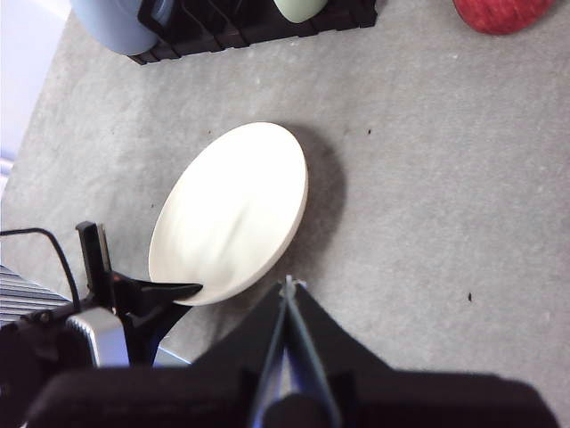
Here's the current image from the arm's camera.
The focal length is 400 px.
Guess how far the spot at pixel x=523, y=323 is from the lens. approximately 264 mm
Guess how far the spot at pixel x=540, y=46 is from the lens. approximately 302 mm
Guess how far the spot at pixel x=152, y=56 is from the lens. approximately 597 mm
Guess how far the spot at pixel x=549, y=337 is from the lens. approximately 254 mm
